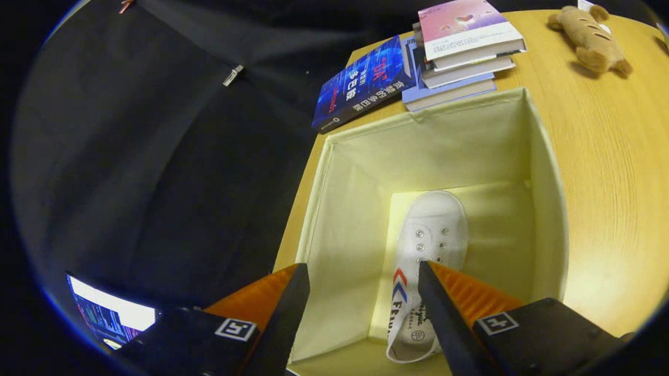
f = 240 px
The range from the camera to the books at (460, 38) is 26.3cm.
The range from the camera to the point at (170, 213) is 67.8cm.
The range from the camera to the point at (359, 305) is 26.6cm.
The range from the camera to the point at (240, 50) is 74.7cm.
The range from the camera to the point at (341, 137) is 23.3cm.
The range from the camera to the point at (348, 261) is 25.4cm.
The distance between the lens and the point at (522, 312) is 5.9cm.
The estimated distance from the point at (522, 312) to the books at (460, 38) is 39.6cm.
